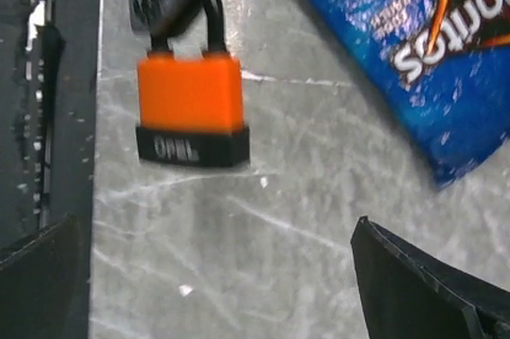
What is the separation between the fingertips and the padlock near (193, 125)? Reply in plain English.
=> From the fingertips, the distance to the padlock near (193, 125) comes to 4.6 cm.
